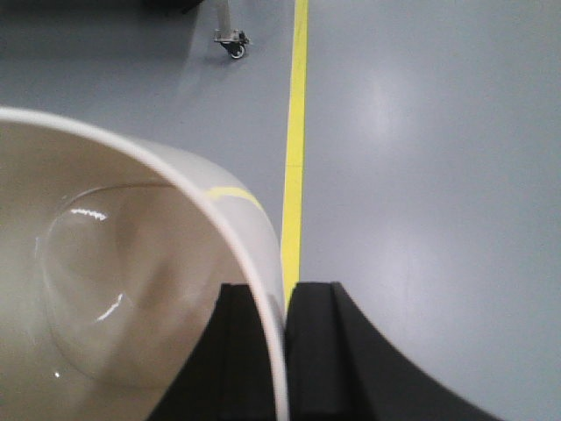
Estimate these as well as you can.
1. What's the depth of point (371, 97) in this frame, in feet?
5.2 feet.
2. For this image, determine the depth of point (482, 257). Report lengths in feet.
3.8 feet.
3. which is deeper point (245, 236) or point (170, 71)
Point (170, 71).
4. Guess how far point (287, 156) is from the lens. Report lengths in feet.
4.7 feet.
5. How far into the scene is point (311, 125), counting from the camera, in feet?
5.0 feet.
